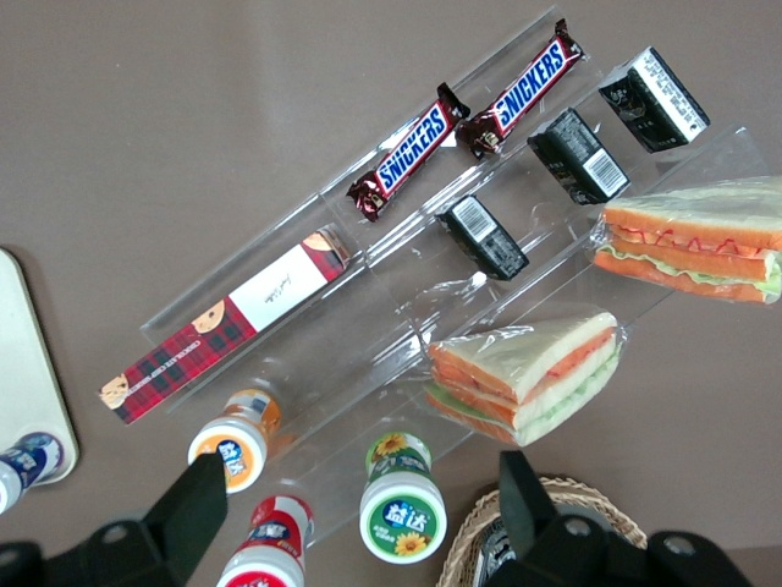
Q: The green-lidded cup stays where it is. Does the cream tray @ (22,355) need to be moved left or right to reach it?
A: right
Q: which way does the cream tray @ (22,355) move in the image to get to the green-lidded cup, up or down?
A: down
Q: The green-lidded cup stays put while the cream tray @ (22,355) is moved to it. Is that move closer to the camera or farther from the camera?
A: closer
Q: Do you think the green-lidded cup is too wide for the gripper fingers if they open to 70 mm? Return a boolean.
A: false
